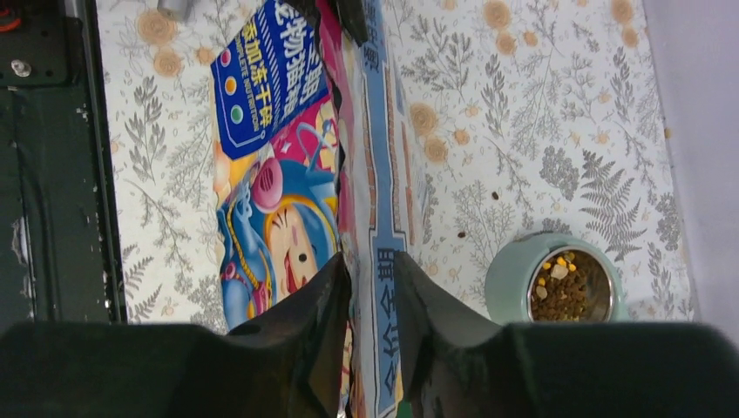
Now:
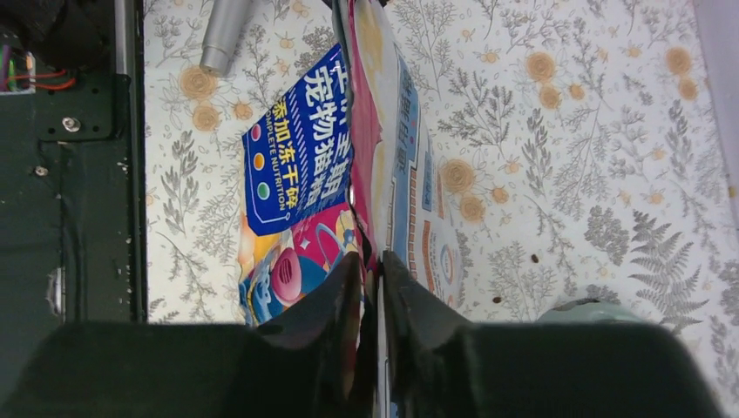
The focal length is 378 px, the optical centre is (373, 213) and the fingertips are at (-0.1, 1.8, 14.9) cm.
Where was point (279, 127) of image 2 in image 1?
[250, 49]
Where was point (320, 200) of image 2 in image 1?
[298, 107]
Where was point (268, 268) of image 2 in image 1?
[248, 185]
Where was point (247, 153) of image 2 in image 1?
[218, 80]
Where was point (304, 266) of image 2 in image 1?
[285, 168]
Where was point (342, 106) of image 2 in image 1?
[310, 21]
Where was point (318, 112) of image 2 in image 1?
[288, 29]
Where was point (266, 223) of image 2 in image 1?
[240, 146]
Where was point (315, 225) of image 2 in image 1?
[296, 127]
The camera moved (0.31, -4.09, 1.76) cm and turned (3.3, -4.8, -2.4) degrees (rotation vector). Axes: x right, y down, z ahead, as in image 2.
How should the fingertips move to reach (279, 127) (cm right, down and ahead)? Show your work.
Match in image 1: (250, 49)
Lens distortion: small
With the camera's turn undone = (250, 49) rotated by (-3.3, 4.8, 2.4) degrees = (293, 73)
Shift in y = 73 - 127 = -54 px
Pixels from centre = 73 - 213 = -140 px
Depth = (focal length · move down - pixels from centre · move ahead) / shift = (378 · (-4.09) - (-140) · 1.76) / (-54) = (-1546.02 - (-246.4)) / (-54) = -1299.62 / (-54) = 24.1 cm
Right of the camera = (x - centre x) · depth / focal length = (279 - 373) · 24.1 / 378 = -6.0 cm
Down from the camera = (y - centre y) · depth / focal length = (127 - 213) · 24.1 / 378 = -5.5 cm
From the fingertips = (right, down, depth) - fingertips = (-6.0, -5.5, 24.1) - (-0.1, 1.8, 14.9) = (-5.9, -7.3, 9.2) cm
Would closing now pinch that exact spot? no
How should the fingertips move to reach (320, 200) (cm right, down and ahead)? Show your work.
Match in image 1: (298, 107)
Lens distortion: small
With the camera's turn undone = (298, 107) rotated by (-3.3, 4.8, 2.4) degrees = (335, 129)
Shift in y = 129 - 200 = -71 px
Pixels from centre = 129 - 213 = -84 px
Depth = (focal length · move down - pixels from centre · move ahead) / shift = (378 · (-4.09) - (-84) · 1.76) / (-71) = (-1546.02 - (-147.84)) / (-71) = -1398.18 / (-71) = 19.7 cm
Right of the camera = (x - centre x) · depth / focal length = (320 - 373) · 19.7 / 378 = -2.8 cm
Down from the camera = (y - centre y) · depth / focal length = (200 - 213) · 19.7 / 378 = -0.7 cm
From the fingertips = (right, down, depth) - fingertips = (-2.8, -0.7, 19.7) - (-0.1, 1.8, 14.9) = (-2.7, -2.5, 4.8) cm
Would closing now pinch that exact spot? no
